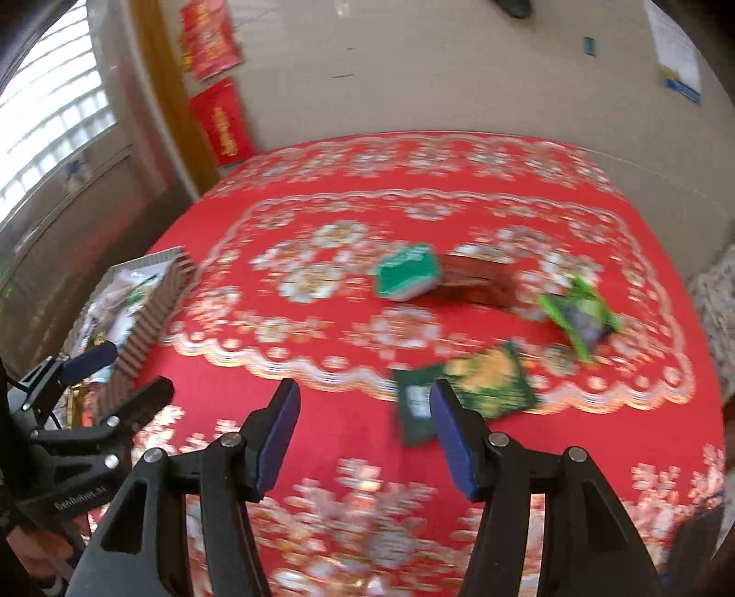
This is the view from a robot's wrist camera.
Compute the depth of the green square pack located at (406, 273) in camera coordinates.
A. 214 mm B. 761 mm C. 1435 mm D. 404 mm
A
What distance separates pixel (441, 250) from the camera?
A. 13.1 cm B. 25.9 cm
B
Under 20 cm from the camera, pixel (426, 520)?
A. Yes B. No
A
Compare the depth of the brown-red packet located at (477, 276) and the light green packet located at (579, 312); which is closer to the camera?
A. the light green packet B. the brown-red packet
A
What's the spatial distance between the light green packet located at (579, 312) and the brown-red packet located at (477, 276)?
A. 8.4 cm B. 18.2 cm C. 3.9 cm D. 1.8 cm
A
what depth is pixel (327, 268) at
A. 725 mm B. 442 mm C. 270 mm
C
